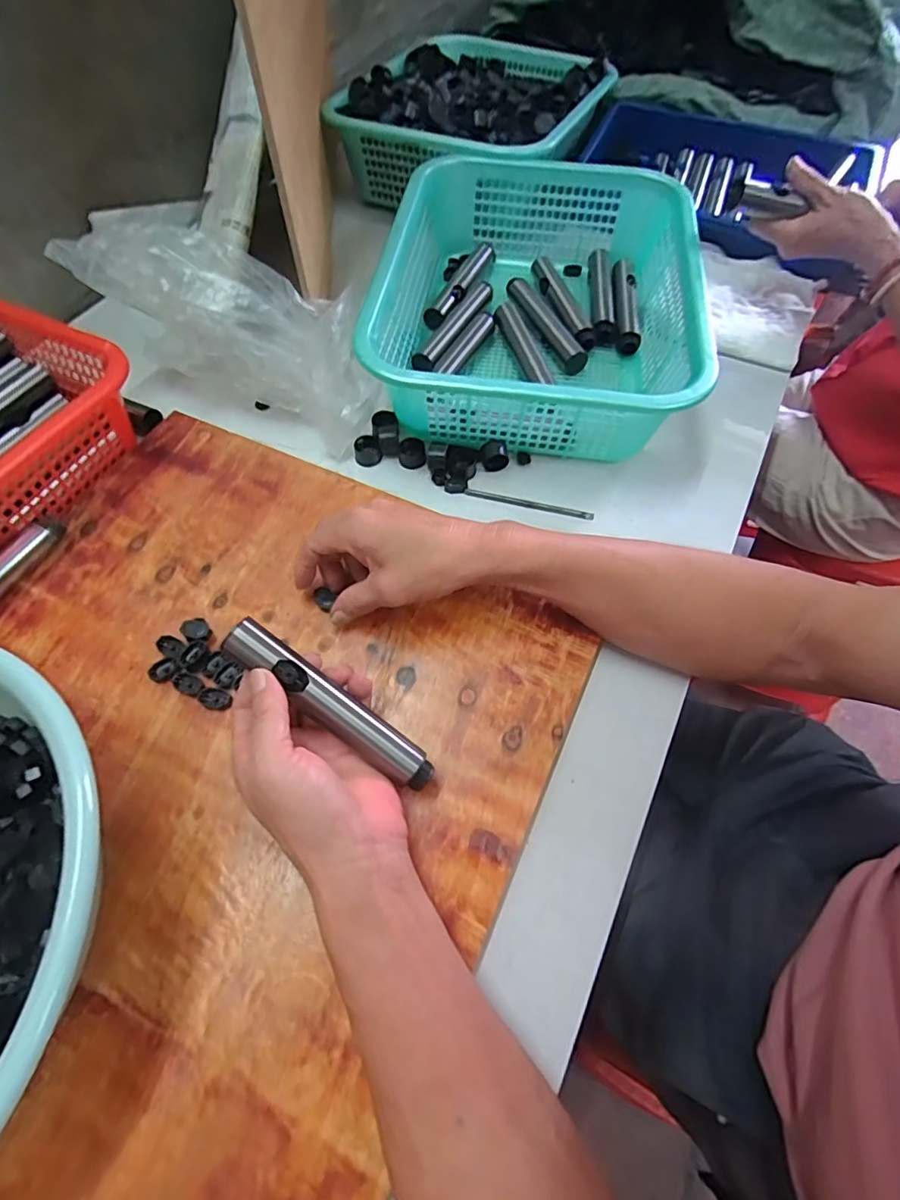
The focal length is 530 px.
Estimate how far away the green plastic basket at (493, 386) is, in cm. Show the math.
Edges: (353, 333), (712, 331)
Actual size ≈ 36.4 cm
Size in the image = √((712 - 353)² + (333 - 331)²) = 359 px
Depth = focal length · actual size / size in the image = 530 · 36.4 / 359 = 53.7 cm
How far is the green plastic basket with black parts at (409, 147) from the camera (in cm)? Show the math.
Edges: (343, 152), (613, 67)
Actual size ≈ 36.6 cm
Size in the image = √((613 - 343)² + (152 - 67)²) = 283 px
Depth = focal length · actual size / size in the image = 530 · 36.6 / 283 = 68.5 cm
